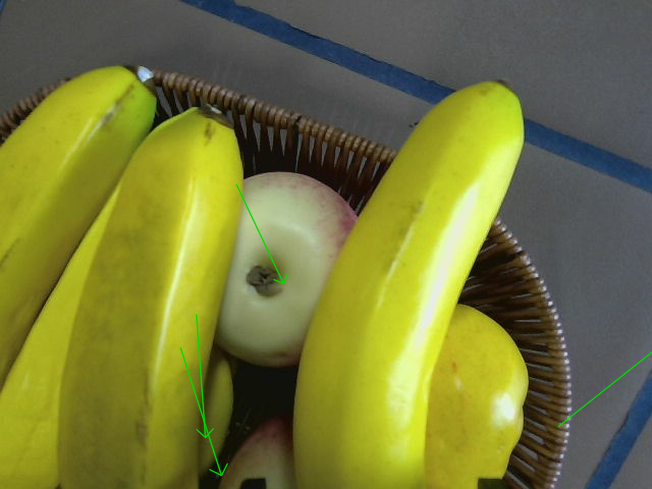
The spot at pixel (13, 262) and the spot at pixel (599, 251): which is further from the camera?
That's the spot at pixel (599, 251).
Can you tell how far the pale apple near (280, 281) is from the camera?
17.2cm or so.
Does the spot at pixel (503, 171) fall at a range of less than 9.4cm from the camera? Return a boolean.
False
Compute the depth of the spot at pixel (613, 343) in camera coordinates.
Looks like 23.0cm.
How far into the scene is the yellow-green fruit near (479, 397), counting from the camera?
Its depth is about 16.4cm.
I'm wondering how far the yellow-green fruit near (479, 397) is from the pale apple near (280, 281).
It's about 8.1cm.
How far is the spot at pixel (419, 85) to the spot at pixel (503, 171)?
It comes to 9.5cm.
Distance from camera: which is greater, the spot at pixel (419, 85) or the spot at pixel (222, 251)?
I think the spot at pixel (419, 85).
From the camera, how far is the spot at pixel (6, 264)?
The spot at pixel (6, 264) sits about 16.4cm away.
